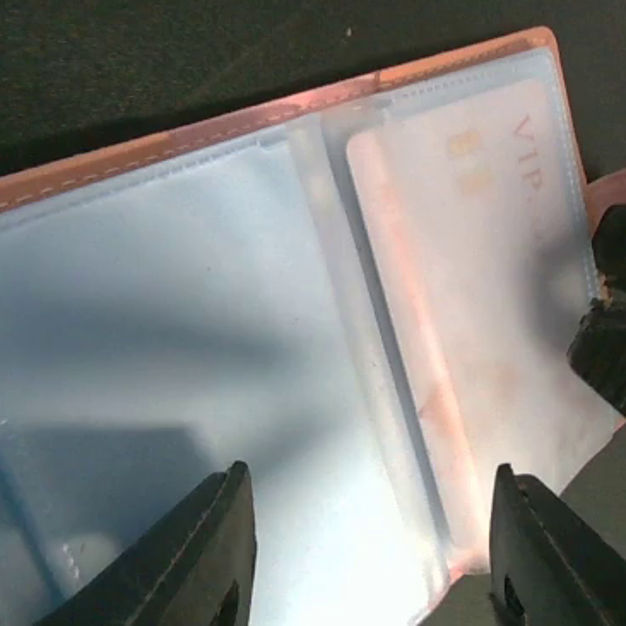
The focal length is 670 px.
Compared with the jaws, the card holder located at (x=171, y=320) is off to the left.
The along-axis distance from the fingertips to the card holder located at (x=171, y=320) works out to 0.9 cm.
